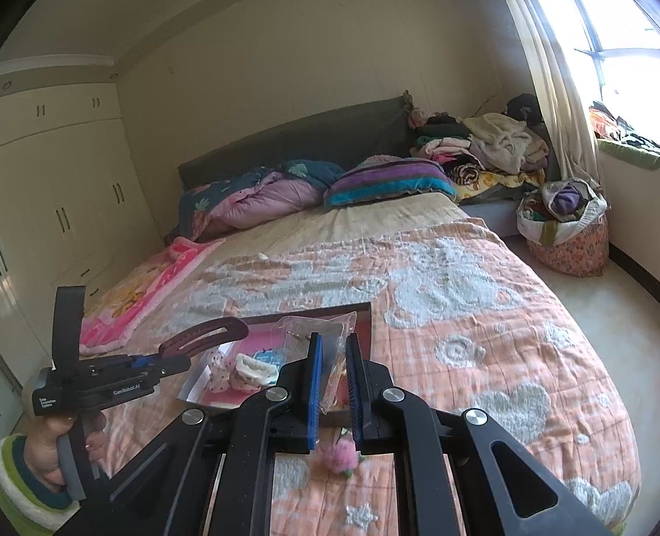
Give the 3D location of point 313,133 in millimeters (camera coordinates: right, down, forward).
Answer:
(-138, -1074, 1974)

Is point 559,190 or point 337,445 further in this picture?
point 559,190

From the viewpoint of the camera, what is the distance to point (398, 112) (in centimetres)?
180.6

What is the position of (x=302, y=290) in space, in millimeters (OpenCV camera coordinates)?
(-65, 55, 646)

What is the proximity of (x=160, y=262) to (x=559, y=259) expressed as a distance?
7.230ft

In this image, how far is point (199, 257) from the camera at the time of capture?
1.179m

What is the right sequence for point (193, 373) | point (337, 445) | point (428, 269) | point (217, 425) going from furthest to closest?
1. point (428, 269)
2. point (193, 373)
3. point (337, 445)
4. point (217, 425)

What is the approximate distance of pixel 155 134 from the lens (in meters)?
2.186

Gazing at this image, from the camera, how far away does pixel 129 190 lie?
2.265 m

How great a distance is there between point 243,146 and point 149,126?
1.302 meters

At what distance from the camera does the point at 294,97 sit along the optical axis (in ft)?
6.555

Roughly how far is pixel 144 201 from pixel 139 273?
1.714 metres

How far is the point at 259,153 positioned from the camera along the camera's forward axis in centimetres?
208.4

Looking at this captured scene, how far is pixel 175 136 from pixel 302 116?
1.342 metres

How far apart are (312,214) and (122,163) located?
248.3 centimetres

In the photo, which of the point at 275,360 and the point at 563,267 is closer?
the point at 275,360

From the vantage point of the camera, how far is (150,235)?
101.04 inches

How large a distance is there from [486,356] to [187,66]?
3167mm

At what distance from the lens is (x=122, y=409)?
0.371 meters

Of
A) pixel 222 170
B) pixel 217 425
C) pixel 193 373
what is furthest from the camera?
pixel 222 170

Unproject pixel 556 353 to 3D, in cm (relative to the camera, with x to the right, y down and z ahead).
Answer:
(32.2, 11.9, 27.0)

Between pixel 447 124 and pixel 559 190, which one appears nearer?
pixel 559 190

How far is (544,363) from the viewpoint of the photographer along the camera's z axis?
269 mm
